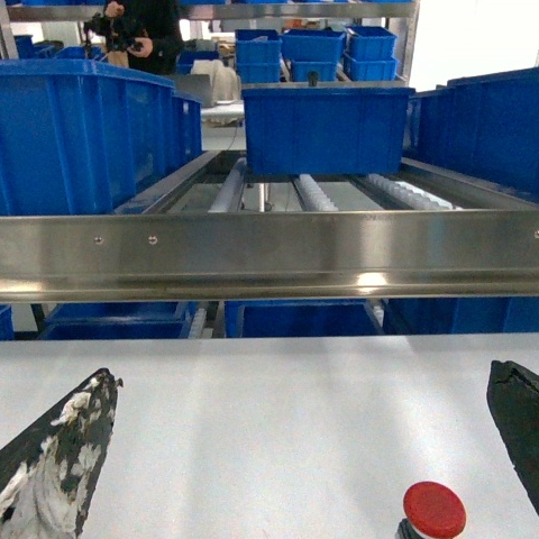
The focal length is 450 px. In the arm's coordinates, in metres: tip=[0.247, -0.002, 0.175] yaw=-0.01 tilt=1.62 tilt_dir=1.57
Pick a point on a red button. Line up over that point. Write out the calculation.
Red button: pixel (431, 509)
Where the gripper would land: below the picture
Offset right in the picture: about 0.095 m
Offset up in the picture: about 0.100 m
Picture right, in the arm's axes = (cos(yaw), sin(yaw)) = (cos(-0.01), sin(-0.01)) = (1.000, -0.010)
Picture up, in the arm's axes = (-sin(yaw), cos(yaw)) = (0.010, 1.000)
Move = offset right * picture right + offset up * picture up = 0.095 * (1.000, -0.010) + 0.100 * (0.010, 1.000) = (0.096, 0.099) m
New position = tip + move = (0.247, -0.002) + (0.096, 0.099) = (0.343, 0.097) m
Distance to move = sqrt(0.096^2 + 0.099^2) = 0.138 m
Lined up before the move (within 0.02 m)? 0.138 >= 0.02, so no
